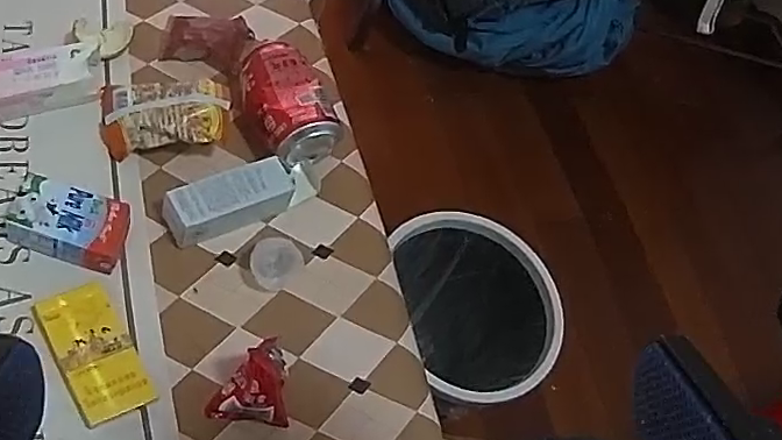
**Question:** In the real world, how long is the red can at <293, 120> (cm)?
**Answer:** 11.3 cm end to end.

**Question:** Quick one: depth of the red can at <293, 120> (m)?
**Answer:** Approximately 0.587 m.

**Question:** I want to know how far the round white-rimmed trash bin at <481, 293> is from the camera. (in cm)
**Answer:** I'd estimate 91.1 cm.

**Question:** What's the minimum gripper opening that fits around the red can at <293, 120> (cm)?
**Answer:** Best guess: 7.2 cm.

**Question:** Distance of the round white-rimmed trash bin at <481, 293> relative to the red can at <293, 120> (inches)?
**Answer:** Best guess: 17.9 in.

